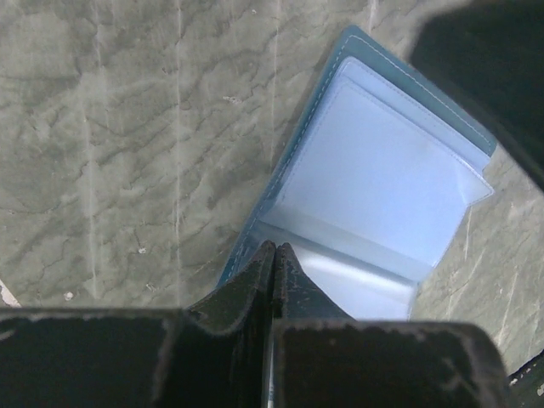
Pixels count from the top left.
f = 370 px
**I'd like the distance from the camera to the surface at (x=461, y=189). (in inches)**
7.2 inches

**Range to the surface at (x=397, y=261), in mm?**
181 millimetres

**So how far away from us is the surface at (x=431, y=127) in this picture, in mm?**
164 millimetres

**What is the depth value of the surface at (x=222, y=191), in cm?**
14.1 centimetres

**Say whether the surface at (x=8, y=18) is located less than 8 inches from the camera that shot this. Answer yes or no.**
yes

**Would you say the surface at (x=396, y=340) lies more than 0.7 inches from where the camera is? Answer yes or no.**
yes

